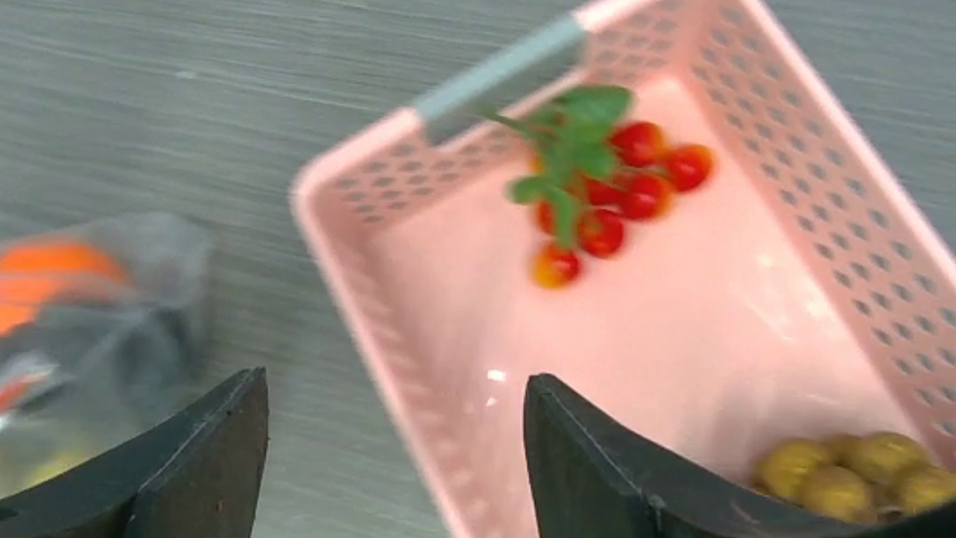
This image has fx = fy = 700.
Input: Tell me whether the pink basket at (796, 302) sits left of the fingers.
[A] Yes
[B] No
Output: B
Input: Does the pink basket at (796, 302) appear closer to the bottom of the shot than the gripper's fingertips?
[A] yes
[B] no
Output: B
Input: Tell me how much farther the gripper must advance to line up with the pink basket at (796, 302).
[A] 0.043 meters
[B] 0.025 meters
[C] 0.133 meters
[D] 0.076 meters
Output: C
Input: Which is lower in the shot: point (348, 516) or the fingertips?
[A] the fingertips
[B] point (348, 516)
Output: B
